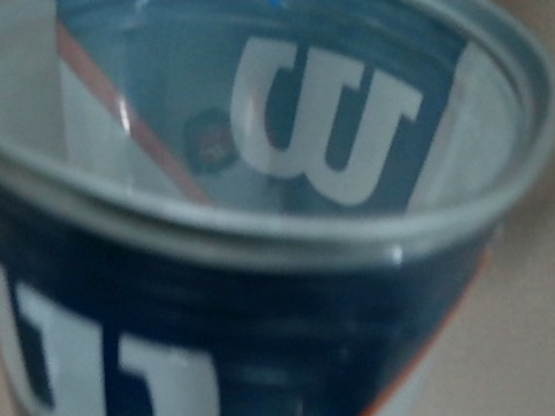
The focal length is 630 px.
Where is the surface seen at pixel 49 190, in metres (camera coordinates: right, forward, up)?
(-0.040, 0.110, 0.003)

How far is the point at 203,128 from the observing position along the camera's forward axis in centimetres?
13.0

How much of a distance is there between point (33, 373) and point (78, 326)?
13 millimetres

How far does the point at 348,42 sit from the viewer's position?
0.120 metres

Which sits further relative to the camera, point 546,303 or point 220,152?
point 546,303

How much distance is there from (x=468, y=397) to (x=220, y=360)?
0.386 feet

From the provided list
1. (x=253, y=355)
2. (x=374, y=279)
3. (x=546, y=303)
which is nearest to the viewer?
(x=253, y=355)

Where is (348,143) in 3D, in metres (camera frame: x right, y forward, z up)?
(0.014, 0.131, 0.013)

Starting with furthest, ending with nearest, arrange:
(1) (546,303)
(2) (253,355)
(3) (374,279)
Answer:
1. (1) (546,303)
2. (3) (374,279)
3. (2) (253,355)

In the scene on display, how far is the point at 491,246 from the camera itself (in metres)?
0.149

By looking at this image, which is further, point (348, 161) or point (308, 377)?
point (348, 161)

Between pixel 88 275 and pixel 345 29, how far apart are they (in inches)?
2.52

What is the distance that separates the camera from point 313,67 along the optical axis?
0.123 m

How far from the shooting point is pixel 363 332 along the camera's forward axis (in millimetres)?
116

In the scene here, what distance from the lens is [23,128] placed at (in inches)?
4.56

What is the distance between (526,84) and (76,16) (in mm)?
85

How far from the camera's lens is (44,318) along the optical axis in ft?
0.344

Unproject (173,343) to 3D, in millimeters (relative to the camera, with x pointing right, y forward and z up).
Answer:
(-16, 97, -21)

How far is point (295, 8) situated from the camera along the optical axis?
0.117 metres

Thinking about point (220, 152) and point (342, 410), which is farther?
point (220, 152)

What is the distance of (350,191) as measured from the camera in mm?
137

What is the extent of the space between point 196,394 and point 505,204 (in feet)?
0.269
